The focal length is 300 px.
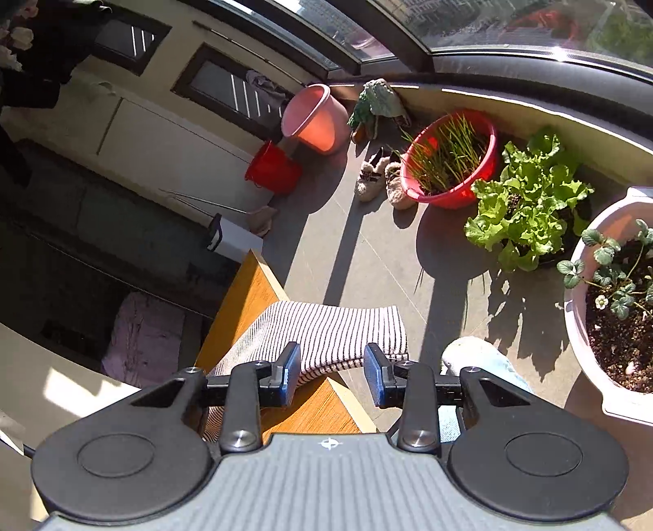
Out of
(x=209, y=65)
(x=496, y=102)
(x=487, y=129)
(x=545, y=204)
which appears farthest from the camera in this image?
(x=209, y=65)

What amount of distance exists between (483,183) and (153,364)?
1.97 m

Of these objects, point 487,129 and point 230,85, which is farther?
point 230,85

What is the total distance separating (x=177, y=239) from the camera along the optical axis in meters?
2.04

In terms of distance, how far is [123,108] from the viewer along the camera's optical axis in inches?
61.20

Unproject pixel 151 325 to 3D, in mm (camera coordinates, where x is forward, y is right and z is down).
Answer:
(1854, -1241, 317)

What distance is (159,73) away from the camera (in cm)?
153.0

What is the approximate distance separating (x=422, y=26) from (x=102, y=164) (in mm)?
2256

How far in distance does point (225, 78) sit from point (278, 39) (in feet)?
1.50

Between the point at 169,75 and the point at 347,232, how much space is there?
174.8cm

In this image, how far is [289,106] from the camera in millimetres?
1785

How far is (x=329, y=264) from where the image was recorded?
125.5cm

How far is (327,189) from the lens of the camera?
5.144ft

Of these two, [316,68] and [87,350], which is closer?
[87,350]

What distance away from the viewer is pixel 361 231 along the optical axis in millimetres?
1146

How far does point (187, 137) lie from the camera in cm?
184.0

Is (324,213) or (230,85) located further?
(230,85)

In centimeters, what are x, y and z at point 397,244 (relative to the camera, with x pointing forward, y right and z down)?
(95.0, 21.4, -11.1)

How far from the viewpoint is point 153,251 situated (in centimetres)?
184.7

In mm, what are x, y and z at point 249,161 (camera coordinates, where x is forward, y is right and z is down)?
(2061, -588, -864)

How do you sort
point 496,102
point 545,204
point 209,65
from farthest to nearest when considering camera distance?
1. point 209,65
2. point 496,102
3. point 545,204

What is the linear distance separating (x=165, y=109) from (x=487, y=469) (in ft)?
7.82

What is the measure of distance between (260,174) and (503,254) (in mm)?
1671
